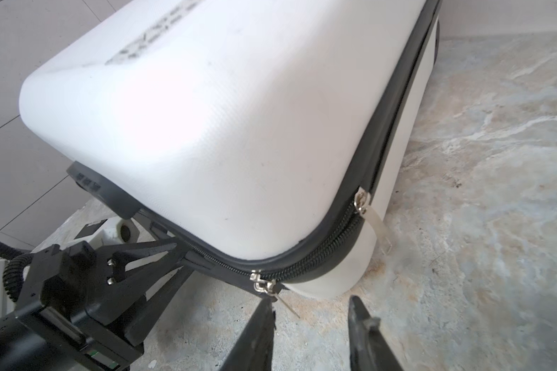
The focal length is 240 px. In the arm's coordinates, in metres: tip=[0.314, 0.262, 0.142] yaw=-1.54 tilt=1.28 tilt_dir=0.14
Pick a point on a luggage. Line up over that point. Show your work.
Luggage: at (231, 105)
Spot straight below the gripper: (362, 369)
Error right in the image ≈ -0.001 m
Error up in the image ≈ 0.041 m
Image right, in the arm's axes = (cos(yaw), sin(yaw)) = (cos(-1.54), sin(-1.54)) = (0.031, -1.000)
Image up, in the arm's axes = (-sin(yaw), cos(yaw)) = (1.000, 0.031)
Move = error right * image right + error up * image up = -0.001 * (0.031, -1.000) + 0.041 * (1.000, 0.031) = (0.041, 0.002) m
New position = tip + move = (0.314, 0.262) + (0.041, 0.002) = (0.355, 0.264) m
Distance to move = sqrt(0.041^2 + 0.002^2) = 0.041 m
Already lined up (within 0.02 m)? 0.041 >= 0.02, so no
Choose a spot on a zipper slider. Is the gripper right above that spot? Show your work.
Zipper slider: at (361, 199)
Spot straight below the gripper: (362, 369)
Error right in the image ≈ 0.030 m
Error up in the image ≈ 0.064 m
Image right, in the arm's axes = (cos(yaw), sin(yaw)) = (cos(-1.54), sin(-1.54)) = (0.031, -1.000)
Image up, in the arm's axes = (-sin(yaw), cos(yaw)) = (1.000, 0.031)
Move = error right * image right + error up * image up = 0.030 * (0.031, -1.000) + 0.064 * (1.000, 0.031) = (0.065, -0.028) m
New position = tip + move = (0.314, 0.262) + (0.065, -0.028) = (0.379, 0.234) m
Distance to move = sqrt(0.065^2 + (-0.028)^2) = 0.071 m
Lined up (within 0.02 m)? 0.071 >= 0.02, so no
